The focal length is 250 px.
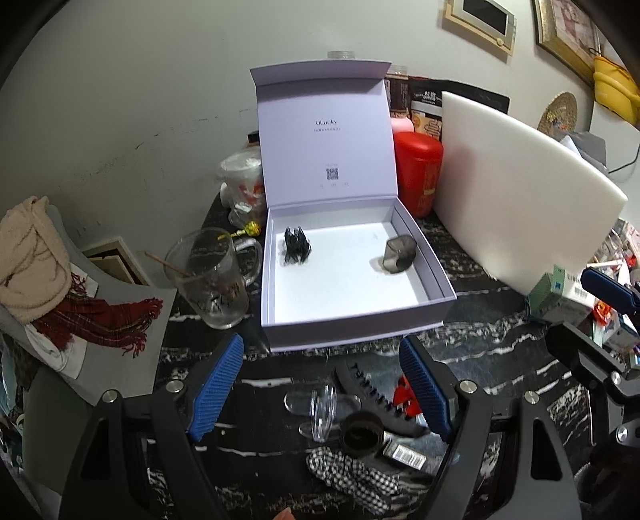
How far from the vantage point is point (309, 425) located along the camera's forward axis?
222mm

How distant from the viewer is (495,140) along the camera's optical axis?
9.42 inches

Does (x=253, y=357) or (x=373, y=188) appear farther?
(x=373, y=188)

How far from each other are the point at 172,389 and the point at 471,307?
36.4cm

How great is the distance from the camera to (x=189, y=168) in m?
0.545

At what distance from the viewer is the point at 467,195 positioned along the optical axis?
33.8 cm

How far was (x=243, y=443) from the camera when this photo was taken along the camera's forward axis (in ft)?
0.680

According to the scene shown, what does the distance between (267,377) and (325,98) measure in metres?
0.426

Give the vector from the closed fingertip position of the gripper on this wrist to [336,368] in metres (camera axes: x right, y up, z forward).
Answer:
(0.019, -0.071, 0.120)

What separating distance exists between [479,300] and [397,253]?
152 mm

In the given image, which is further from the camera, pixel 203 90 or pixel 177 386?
pixel 203 90

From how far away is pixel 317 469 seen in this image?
17.0 cm

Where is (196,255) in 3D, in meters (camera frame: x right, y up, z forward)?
(-0.155, 0.019, 0.282)

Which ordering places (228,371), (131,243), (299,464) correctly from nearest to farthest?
(228,371)
(299,464)
(131,243)

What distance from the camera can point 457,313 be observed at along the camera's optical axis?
0.993 feet

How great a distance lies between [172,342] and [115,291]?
0.612 metres

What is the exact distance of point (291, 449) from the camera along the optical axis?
20.4cm

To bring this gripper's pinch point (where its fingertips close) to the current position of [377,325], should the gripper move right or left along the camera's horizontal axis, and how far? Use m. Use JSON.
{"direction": "right", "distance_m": 0.066}

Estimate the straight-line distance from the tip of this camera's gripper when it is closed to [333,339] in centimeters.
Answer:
15.9

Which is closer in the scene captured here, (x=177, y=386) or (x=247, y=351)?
(x=177, y=386)

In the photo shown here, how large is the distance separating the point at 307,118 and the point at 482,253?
36.8cm

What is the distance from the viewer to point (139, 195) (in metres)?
0.567

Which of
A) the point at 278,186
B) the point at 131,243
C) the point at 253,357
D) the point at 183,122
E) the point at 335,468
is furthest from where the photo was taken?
the point at 131,243

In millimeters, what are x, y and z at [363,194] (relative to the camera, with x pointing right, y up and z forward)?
(74, 129, 396)

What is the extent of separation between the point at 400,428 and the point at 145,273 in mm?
988

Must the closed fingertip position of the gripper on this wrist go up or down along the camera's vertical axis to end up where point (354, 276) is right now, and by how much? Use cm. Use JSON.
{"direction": "up", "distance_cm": 2.6}

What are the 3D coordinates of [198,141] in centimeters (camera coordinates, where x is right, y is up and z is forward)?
(-30.1, 32.2, 49.9)
